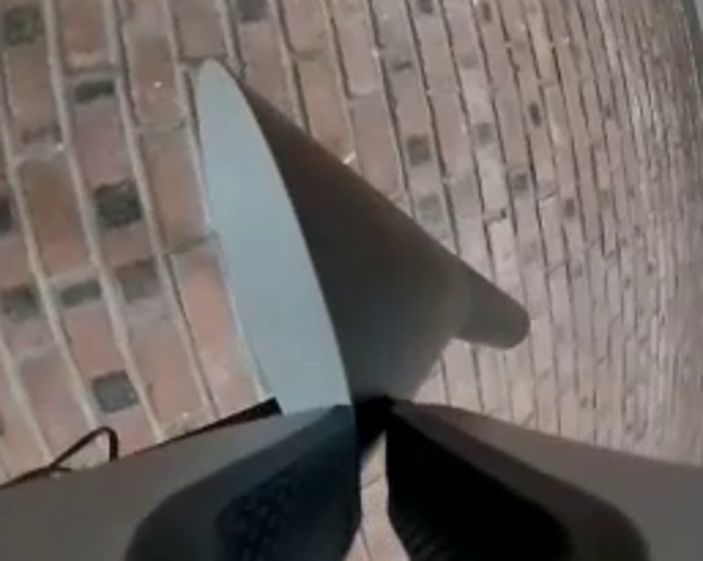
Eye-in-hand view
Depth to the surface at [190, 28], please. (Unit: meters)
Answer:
about 0.348 meters
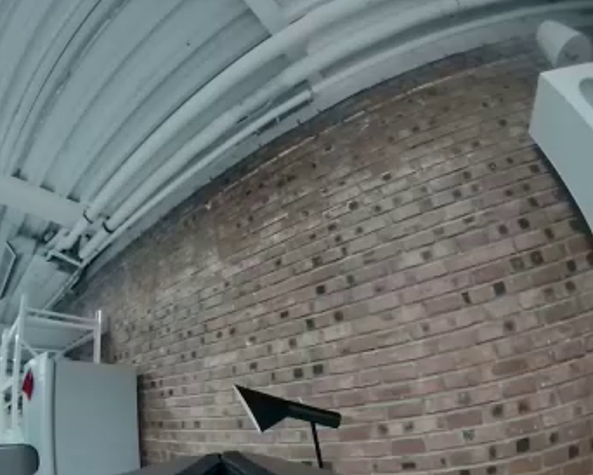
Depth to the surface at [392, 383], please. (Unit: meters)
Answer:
about 0.758 meters
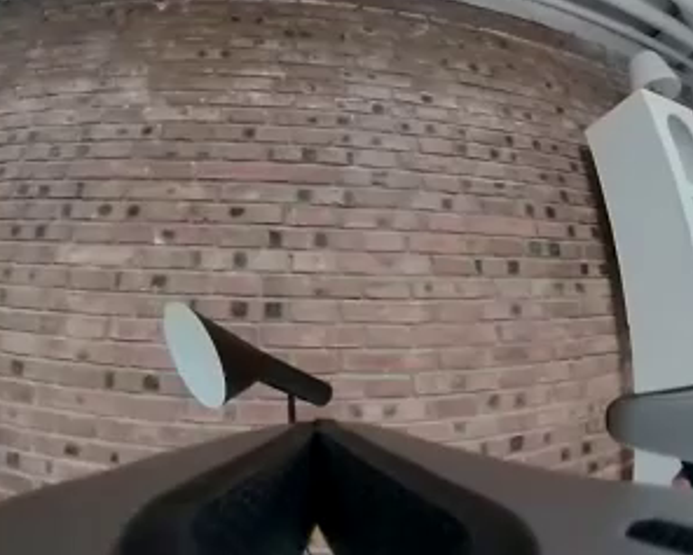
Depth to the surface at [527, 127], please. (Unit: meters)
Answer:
about 1.084 meters
